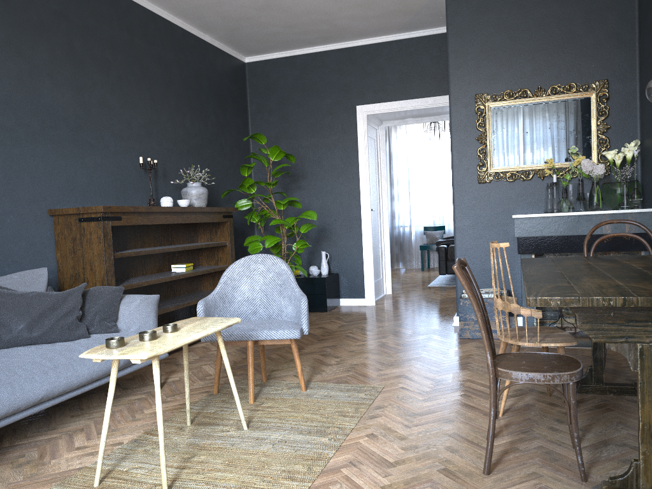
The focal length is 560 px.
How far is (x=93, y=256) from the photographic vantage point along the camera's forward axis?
379 centimetres

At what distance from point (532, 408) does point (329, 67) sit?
15.6 feet

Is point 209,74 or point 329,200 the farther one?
point 329,200

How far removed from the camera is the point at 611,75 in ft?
15.0

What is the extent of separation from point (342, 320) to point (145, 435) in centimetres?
307

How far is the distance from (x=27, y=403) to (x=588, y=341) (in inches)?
145

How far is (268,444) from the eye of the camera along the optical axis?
2544 millimetres

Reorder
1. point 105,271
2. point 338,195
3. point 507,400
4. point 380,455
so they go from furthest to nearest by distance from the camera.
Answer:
1. point 338,195
2. point 105,271
3. point 507,400
4. point 380,455

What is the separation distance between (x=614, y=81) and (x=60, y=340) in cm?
446

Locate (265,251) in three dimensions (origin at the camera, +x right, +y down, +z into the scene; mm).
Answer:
(-743, -21, 6901)

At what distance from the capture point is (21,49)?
3686 mm

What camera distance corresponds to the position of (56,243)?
3879 millimetres

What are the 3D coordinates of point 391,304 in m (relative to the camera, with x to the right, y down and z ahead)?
(0.76, 0.59, 6.48)

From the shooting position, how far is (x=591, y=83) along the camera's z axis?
4.62 metres

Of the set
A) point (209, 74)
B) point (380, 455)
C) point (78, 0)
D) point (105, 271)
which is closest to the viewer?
point (380, 455)

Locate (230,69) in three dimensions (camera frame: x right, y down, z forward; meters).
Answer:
(-1.09, -2.11, 6.45)

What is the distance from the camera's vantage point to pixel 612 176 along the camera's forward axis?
15.2 ft

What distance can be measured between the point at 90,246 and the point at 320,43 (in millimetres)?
3798

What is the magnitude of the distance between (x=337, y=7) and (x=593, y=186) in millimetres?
2828

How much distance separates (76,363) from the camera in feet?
9.26

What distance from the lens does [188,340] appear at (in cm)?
230

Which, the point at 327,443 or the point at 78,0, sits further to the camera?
the point at 78,0
